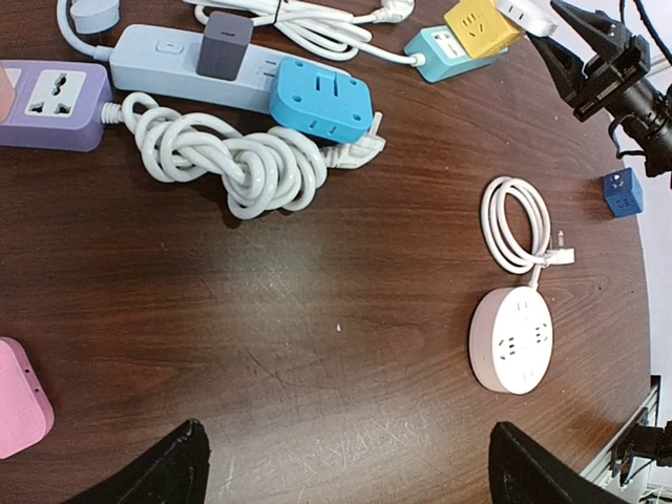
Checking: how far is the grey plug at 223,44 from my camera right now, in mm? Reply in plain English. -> About 169 millimetres.
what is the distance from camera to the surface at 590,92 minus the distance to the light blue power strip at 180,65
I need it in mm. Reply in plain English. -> Roughly 66 millimetres.
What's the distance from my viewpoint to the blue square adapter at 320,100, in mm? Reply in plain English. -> The blue square adapter at 320,100 sits about 200 millimetres away.
